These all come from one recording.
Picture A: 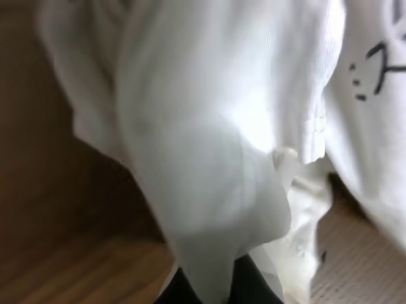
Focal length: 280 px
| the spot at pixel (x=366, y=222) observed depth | 16.5 cm |
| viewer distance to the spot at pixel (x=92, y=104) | 16.5 cm |
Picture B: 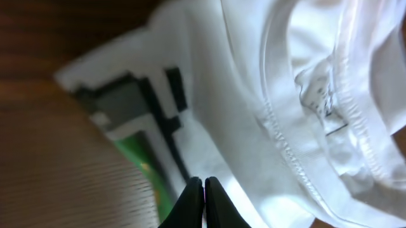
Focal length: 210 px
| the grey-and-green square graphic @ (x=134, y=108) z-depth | 10.7 cm |
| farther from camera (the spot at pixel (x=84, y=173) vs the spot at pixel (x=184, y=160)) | the spot at pixel (x=84, y=173) |
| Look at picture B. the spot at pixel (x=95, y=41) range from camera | 13.8 cm |
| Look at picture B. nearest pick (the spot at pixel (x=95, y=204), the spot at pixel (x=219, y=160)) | the spot at pixel (x=219, y=160) |
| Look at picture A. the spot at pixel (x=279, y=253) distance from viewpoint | 15.0 cm |
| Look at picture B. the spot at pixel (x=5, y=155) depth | 13.0 cm |
